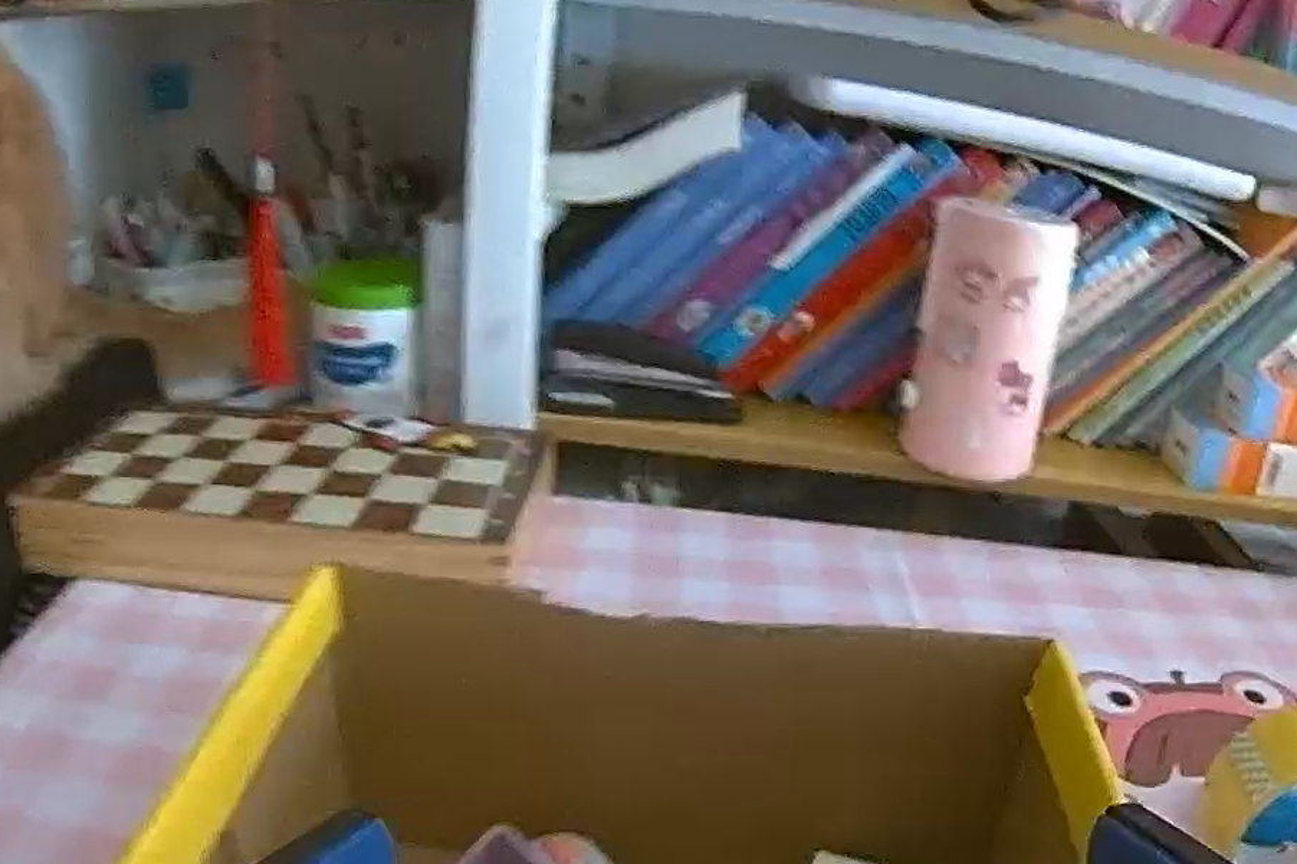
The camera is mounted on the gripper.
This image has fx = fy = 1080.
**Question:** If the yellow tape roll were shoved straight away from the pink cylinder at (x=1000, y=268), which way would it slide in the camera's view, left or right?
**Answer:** right

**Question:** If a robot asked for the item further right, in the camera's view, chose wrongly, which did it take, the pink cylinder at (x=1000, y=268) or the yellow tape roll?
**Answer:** the pink cylinder

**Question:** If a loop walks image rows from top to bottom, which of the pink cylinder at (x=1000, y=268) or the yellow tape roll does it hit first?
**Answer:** the pink cylinder

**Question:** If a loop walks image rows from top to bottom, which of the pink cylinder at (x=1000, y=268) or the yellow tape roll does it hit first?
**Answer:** the pink cylinder

